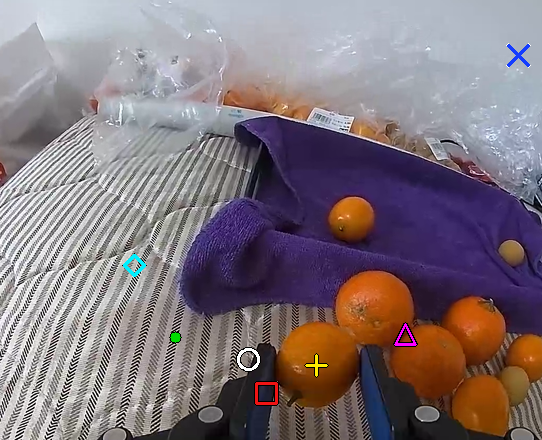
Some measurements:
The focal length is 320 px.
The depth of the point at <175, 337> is 148 mm.
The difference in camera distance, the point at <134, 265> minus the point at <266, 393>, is 96 mm.
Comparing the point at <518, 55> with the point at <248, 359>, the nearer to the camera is the point at <248, 359>.
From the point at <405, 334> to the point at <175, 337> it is 117 mm.
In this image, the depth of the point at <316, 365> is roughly 96 mm.
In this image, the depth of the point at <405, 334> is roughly 145 mm.
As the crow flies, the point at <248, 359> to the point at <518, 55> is 597 mm.
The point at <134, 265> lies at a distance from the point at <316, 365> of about 132 mm.
